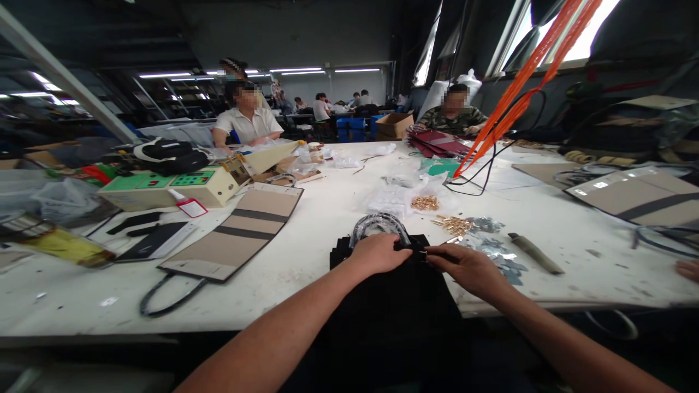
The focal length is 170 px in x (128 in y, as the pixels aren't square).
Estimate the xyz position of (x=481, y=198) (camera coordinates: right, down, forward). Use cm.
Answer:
(52.6, 0.6, 72.5)

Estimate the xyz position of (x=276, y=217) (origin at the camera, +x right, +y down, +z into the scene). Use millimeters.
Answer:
(-296, 100, 639)

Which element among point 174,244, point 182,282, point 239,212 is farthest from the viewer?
point 239,212

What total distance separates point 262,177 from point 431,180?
2.814 feet

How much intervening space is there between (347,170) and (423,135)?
29.07 inches

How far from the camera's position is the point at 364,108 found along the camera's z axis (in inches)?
168.55

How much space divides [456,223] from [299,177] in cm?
72.0

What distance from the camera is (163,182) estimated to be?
0.680 meters

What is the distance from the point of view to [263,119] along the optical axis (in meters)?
1.706

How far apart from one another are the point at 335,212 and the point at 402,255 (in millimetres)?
392

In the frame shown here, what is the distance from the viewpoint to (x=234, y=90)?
1.301 meters

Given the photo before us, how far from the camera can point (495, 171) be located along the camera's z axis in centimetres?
97.7

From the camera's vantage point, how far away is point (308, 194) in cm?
79.2

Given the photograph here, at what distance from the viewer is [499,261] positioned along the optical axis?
0.445m

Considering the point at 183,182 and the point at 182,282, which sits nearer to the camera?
the point at 182,282

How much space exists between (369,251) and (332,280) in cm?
8.6

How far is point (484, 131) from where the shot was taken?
1.690 ft

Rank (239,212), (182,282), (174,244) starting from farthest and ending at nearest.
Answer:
(239,212) > (174,244) > (182,282)

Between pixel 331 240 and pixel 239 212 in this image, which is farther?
pixel 239 212

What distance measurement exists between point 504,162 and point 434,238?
1.024 m

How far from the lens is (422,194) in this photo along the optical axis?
734 millimetres

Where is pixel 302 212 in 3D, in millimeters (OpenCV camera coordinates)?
(-211, 81, 672)

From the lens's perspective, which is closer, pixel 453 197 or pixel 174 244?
pixel 174 244
